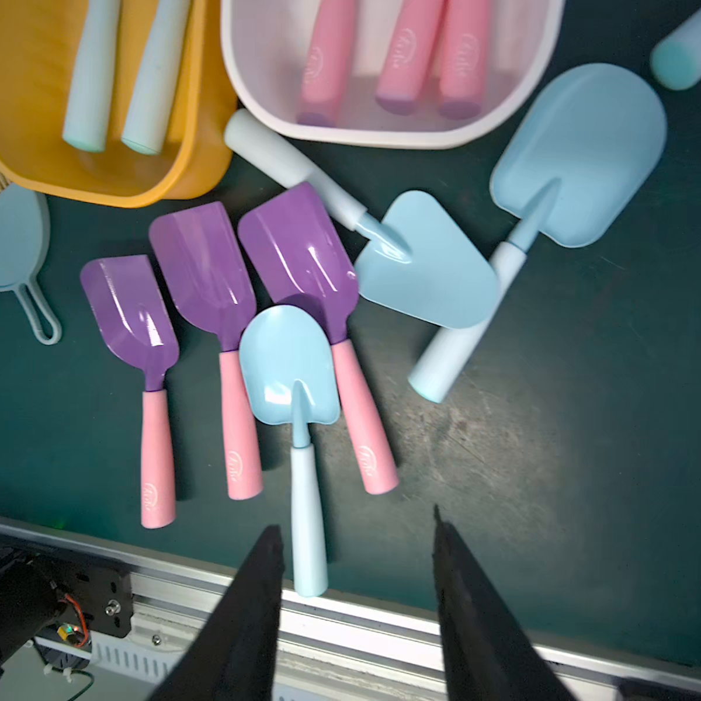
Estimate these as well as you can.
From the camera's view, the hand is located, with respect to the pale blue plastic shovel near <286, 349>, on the right.
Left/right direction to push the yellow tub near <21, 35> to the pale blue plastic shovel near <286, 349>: right.
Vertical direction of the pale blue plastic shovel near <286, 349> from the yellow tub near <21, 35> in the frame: down
